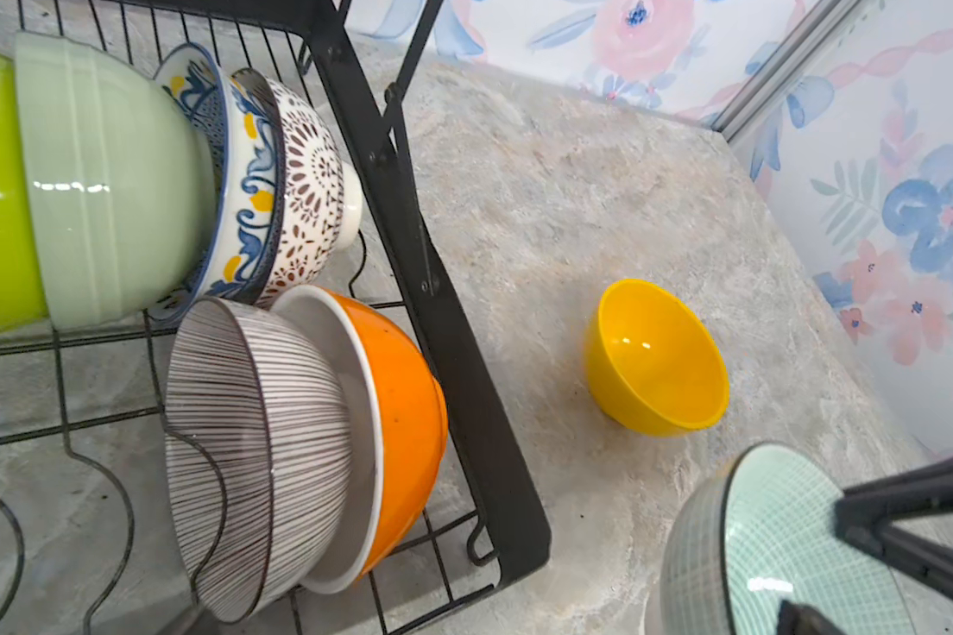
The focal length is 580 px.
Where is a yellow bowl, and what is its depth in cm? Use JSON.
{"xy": [656, 374], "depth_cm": 43.0}
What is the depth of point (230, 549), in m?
0.239
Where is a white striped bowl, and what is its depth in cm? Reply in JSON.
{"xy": [270, 450], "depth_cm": 17.8}
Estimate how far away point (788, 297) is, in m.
0.616
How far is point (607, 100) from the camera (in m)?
0.664
